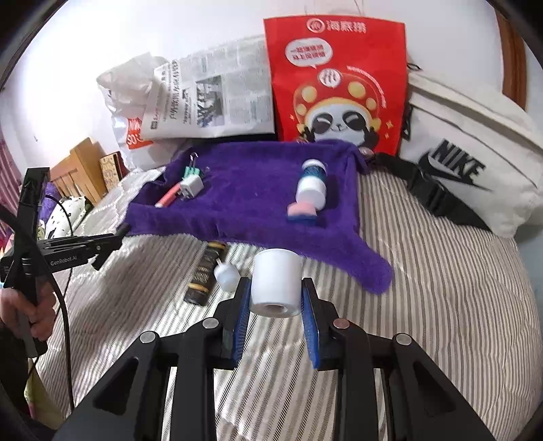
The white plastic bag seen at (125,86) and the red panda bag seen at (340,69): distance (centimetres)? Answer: 40.4 centimeters
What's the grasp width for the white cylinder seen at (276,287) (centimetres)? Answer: 2.6 centimeters
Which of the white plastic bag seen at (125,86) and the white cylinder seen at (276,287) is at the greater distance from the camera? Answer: the white plastic bag
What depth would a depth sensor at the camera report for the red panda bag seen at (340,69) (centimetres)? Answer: 24.7 centimeters
